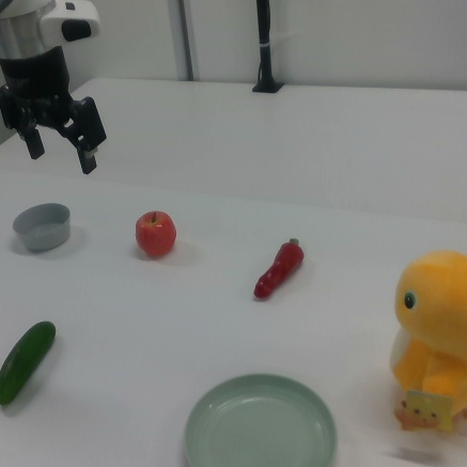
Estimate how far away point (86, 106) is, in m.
0.77
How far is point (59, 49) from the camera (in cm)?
75.8
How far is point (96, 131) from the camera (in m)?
0.80
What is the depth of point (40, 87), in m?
0.76
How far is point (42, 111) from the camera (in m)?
0.79
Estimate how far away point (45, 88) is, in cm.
75.8
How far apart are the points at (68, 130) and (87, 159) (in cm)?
4.5
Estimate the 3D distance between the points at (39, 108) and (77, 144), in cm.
6.5
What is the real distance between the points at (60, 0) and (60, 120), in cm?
13.9
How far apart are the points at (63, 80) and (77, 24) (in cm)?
7.5
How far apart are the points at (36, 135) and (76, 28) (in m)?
0.19
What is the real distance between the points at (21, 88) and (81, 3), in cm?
12.0
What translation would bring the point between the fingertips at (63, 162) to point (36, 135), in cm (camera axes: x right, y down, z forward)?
-3.7, -3.8, 0.7
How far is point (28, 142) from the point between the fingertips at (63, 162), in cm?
5.4
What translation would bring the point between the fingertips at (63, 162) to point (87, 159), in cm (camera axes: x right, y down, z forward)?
3.7, 0.0, -4.3
